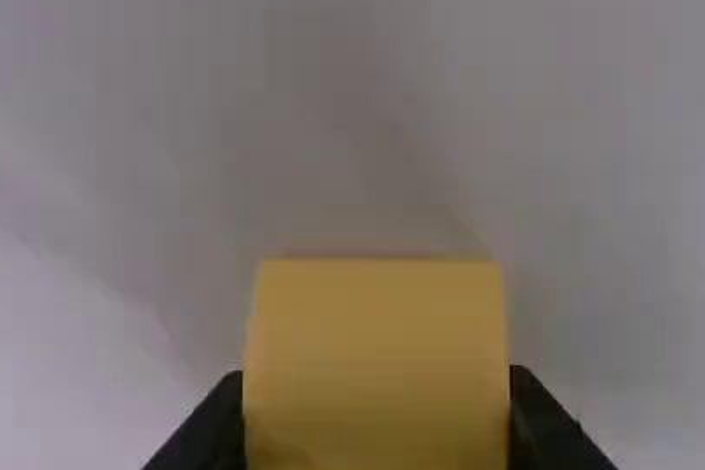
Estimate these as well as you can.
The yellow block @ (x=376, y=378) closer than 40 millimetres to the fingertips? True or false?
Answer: True.
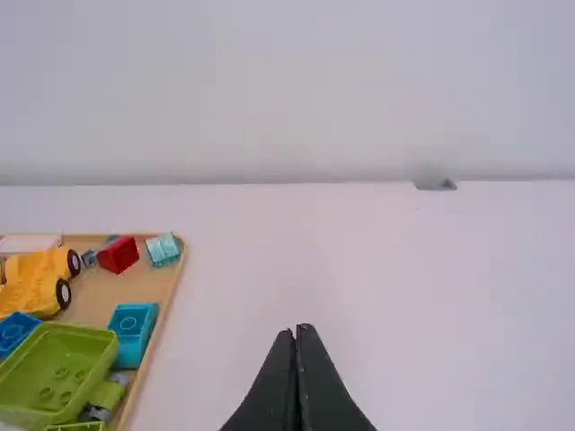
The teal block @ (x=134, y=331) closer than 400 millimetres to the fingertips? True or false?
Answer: True.
